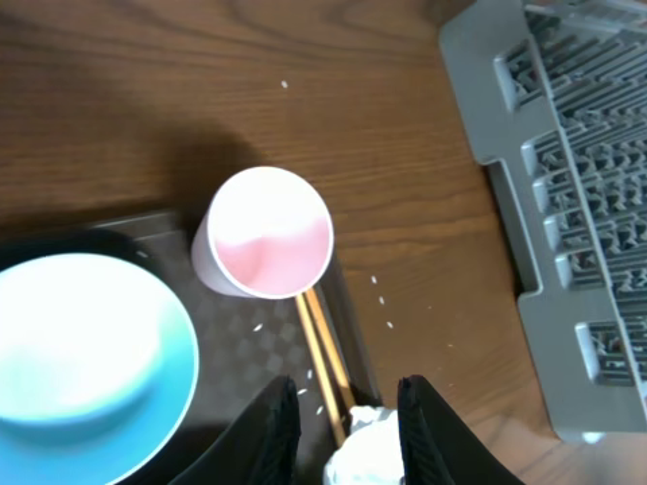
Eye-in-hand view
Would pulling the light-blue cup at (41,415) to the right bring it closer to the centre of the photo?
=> Yes
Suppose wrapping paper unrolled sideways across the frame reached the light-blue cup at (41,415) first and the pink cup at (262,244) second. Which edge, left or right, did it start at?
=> Left
